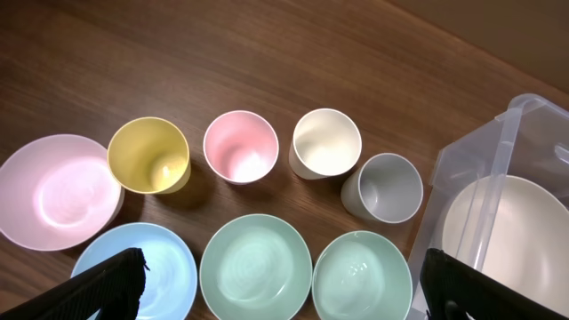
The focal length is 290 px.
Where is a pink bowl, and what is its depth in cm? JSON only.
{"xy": [62, 195], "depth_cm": 33.3}
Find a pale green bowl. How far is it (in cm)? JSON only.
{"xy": [255, 267], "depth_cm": 34.8}
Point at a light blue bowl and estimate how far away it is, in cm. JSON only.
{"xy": [169, 296], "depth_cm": 32.6}
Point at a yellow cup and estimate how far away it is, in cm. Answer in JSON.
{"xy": [148, 150], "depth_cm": 33.9}
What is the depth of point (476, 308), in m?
0.069
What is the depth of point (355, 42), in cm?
45.2
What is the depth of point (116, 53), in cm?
38.5
